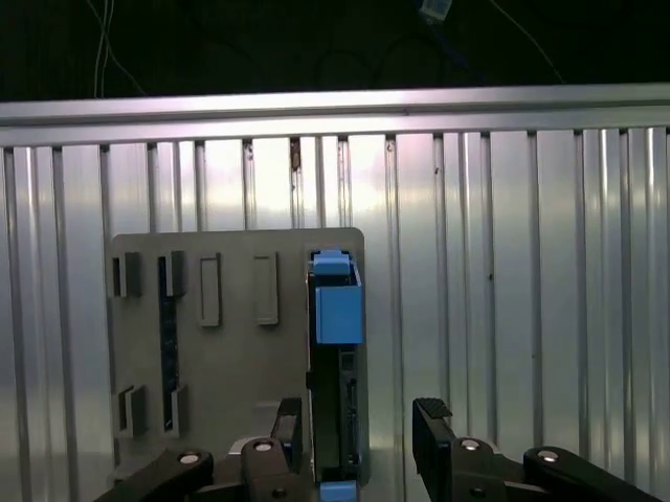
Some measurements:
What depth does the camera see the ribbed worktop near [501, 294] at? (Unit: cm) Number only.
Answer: 35.3
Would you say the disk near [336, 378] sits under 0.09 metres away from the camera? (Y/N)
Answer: N
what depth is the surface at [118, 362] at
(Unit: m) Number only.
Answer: 0.343
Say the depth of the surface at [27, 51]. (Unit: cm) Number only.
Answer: 117.8
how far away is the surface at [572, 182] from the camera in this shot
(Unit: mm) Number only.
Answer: 352
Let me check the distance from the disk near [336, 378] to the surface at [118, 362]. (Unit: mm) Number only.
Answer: 236
